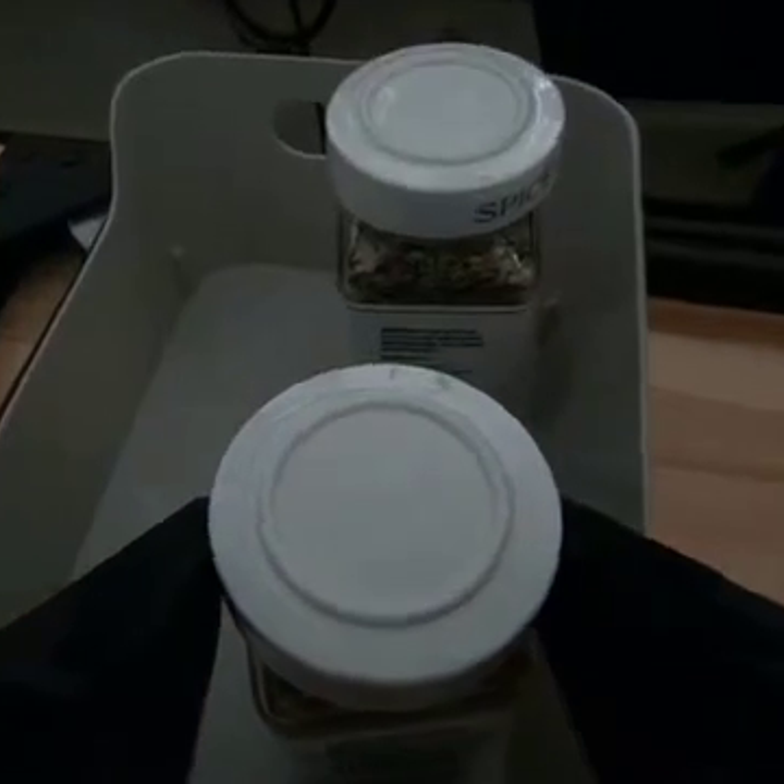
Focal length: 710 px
With respect to the fingers, the white bin @ <203, 312> is located on the left.
The side of the gripper that the white-lidded jar @ <445, 112> is on is the right.
In end-effector coordinates, the vertical delta from the gripper's pointing axis to the white-lidded jar @ <445, 112> is 6.1 cm up.
